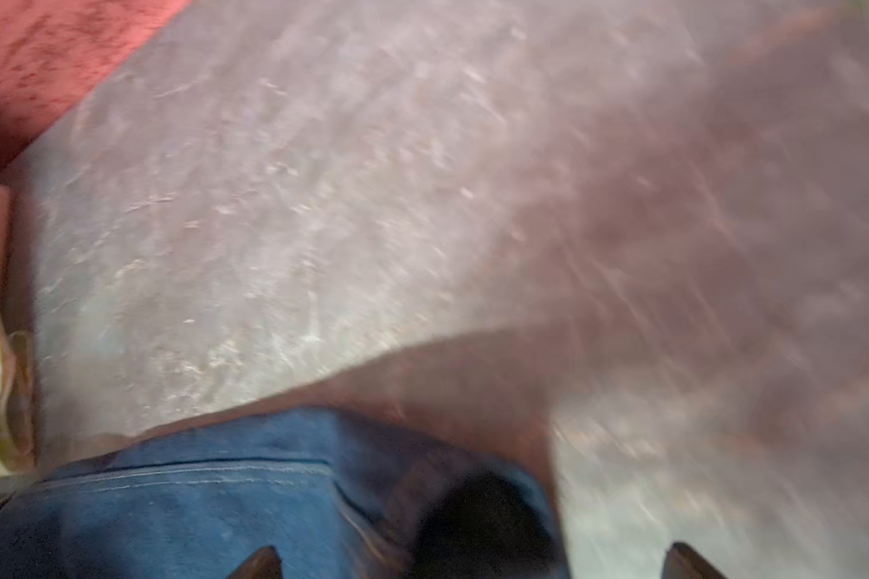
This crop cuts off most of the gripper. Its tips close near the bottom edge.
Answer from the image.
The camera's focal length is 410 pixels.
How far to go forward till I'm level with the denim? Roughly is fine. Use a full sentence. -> The approach-axis offset between the TCP and the denim is 11 cm.
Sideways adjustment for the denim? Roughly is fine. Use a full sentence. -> Lining my fingers up with the denim takes a sideways move of 21 cm to the left.
